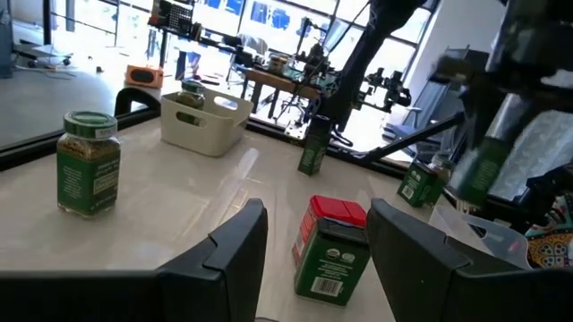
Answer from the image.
**What would a ruler say the green-lidded jar located at <88, 151> is, lengthwise?**
Approximately 0.127 m.

**Estimate the distance from the camera to the green-lidded jar located at <88, 151>.**
Approximately 0.319 m.

